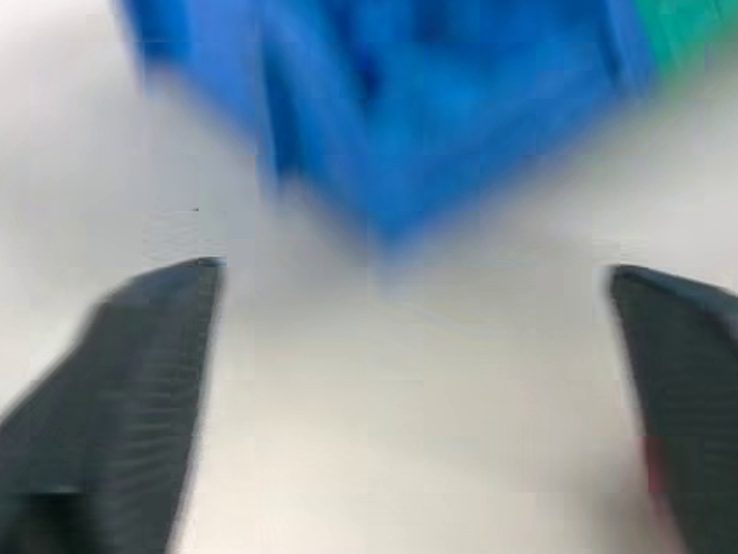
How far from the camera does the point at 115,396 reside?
6.6 cm

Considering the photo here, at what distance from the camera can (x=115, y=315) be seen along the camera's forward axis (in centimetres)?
7.8

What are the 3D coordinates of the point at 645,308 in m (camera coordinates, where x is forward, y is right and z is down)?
(0.093, 0.037, 0.004)

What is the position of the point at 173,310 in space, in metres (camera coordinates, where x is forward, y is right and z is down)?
(0.080, -0.023, 0.004)

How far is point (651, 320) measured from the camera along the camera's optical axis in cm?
9.1

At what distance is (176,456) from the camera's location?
0.258ft

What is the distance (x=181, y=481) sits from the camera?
80mm

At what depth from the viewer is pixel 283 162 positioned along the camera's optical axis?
0.711 feet

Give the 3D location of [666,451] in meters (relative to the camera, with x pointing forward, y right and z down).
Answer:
(0.085, 0.036, 0.021)

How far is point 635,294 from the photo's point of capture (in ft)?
0.317

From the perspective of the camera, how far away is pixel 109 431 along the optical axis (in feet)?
0.207

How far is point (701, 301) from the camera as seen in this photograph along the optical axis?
3.20 inches
